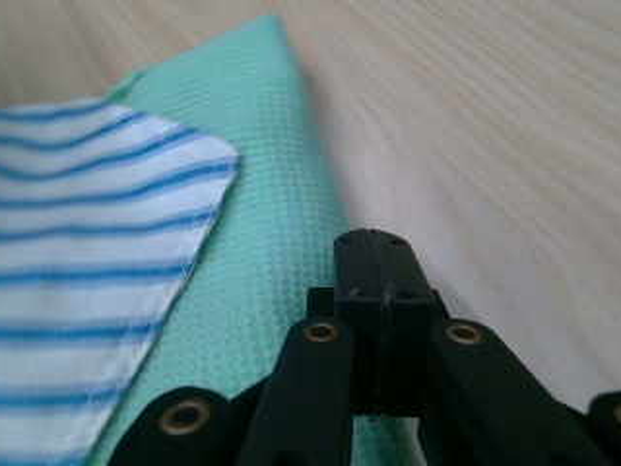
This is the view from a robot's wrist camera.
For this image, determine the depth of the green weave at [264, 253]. Roughly 3.8 inches.
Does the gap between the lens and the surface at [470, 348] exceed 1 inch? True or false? True.
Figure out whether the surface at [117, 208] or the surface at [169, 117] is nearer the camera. The surface at [117, 208].
